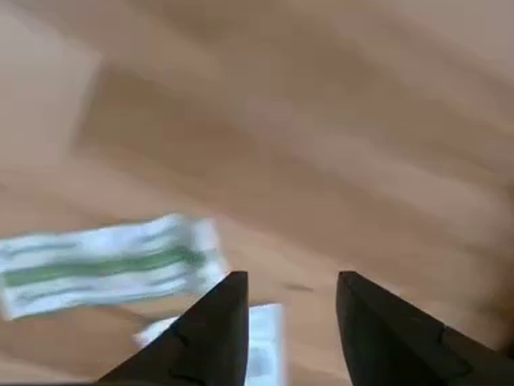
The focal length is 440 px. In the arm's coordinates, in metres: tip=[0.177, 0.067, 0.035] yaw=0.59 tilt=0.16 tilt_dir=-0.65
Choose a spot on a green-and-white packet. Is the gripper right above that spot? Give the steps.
Green-and-white packet: pixel (121, 264)
Spot straight below the gripper: (277, 191)
Error right in the picture ≈ -0.058 m
Error up in the picture ≈ -0.026 m
Picture right, in the arm's axes = (cos(yaw), sin(yaw)) = (cos(0.59), sin(0.59)) = (0.831, 0.556)
Picture up, in the arm's axes = (-sin(yaw), cos(yaw)) = (-0.556, 0.831)
Move = error right × picture right + error up × picture up = -0.058 × (0.831, 0.556) + (-0.026) × (-0.556, 0.831) = (-0.034, -0.054) m
New position = tip + move = (0.177, 0.067) + (-0.034, -0.054) = (0.143, 0.013) m
Distance to move = √((-0.034)² + (-0.054)²) = 0.064 m
Lined up (within 0.02 m)? 0.064 ≥ 0.02, so no
